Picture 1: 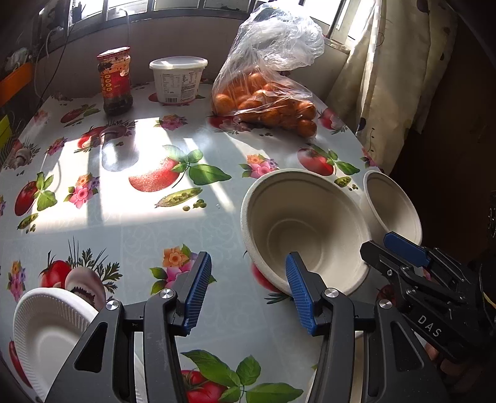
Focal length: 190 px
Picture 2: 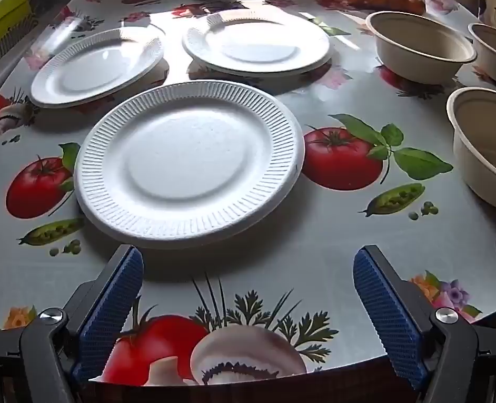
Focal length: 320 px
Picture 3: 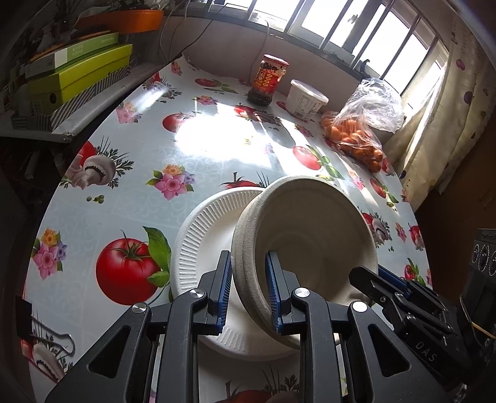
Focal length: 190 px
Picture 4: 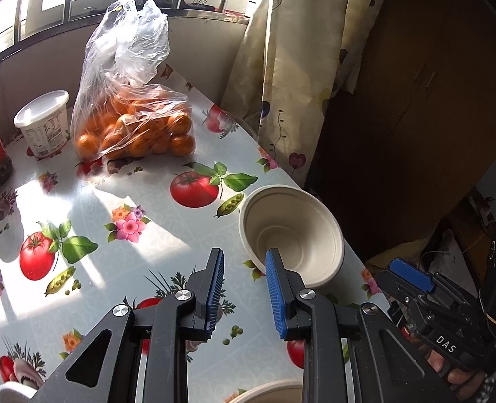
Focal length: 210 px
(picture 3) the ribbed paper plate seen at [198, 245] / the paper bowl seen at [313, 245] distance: 11 centimetres.
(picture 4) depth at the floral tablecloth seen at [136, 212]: 24 centimetres.
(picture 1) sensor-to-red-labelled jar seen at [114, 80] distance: 22 centimetres.
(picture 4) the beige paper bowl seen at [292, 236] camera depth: 27 centimetres.
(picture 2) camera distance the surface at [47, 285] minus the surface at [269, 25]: -20 centimetres.
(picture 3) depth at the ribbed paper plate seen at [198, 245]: 16 centimetres.
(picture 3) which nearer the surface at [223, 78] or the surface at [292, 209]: The surface at [292, 209].
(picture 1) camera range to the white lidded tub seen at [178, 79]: 28 centimetres.
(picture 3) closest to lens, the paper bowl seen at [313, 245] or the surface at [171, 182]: The paper bowl seen at [313, 245].
